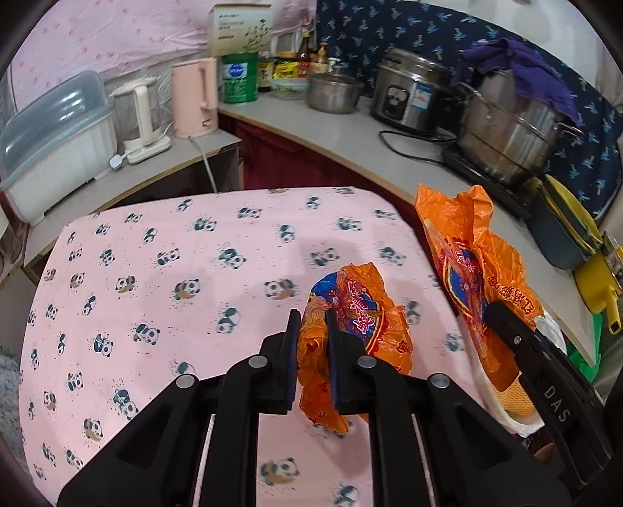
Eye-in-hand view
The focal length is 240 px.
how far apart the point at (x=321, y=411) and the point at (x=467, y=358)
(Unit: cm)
around 24.0 cm
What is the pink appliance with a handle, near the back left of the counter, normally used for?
It looks like an electric kettle, which is normally used for boiling water.
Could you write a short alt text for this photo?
A black robotic gripper at a crinkled orange packet above a pink panda-patterned table in a cluttered kitchen.
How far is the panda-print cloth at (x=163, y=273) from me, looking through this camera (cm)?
around 27.3 cm
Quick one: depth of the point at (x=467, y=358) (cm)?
around 23.3 cm
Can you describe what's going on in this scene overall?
A black gripper reaches over a table in a kitchen, with a crumpled orange packet between its jaws and another orange packet to the right. The table has a pink cloth with a panda print, and the counters behind it hold pots, small appliances, jars and bowls.
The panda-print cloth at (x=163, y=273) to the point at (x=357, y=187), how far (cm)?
around 39.4 cm
